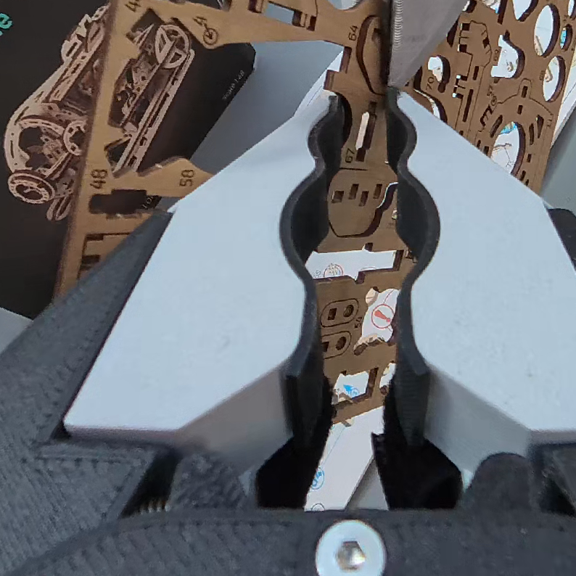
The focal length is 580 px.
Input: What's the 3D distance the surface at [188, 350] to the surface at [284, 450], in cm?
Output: Close to 18.9 centimetres.
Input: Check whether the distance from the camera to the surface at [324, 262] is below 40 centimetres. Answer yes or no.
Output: yes
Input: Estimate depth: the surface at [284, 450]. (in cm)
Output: I'd say 26.0 centimetres.
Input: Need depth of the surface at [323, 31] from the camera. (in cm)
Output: The camera is 12.2 centimetres from the surface at [323, 31].
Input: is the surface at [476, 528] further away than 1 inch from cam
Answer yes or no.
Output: yes
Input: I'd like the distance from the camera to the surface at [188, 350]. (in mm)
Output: Close to 79 millimetres.
